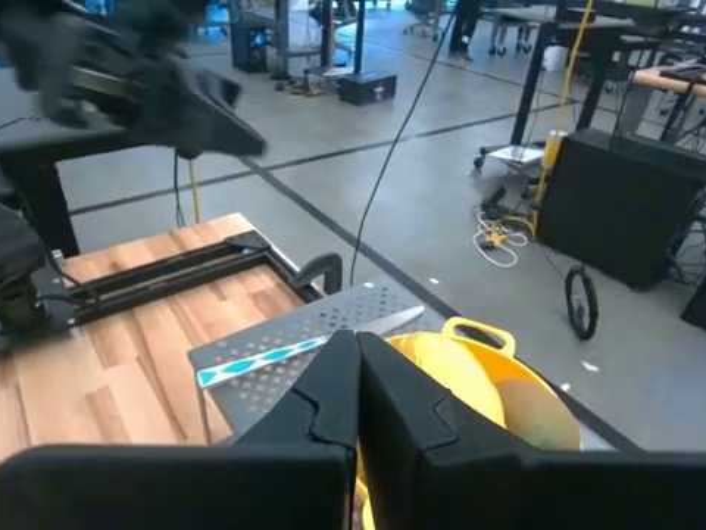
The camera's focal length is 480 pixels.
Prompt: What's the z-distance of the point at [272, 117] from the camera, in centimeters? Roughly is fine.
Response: roughly 424 centimeters

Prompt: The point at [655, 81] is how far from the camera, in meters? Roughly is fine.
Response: roughly 2.33 meters

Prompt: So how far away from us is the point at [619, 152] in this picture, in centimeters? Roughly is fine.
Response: roughly 226 centimeters

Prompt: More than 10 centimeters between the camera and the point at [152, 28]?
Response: yep

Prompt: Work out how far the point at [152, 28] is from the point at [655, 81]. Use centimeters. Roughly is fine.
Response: roughly 264 centimeters

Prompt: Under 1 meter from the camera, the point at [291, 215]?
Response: nope

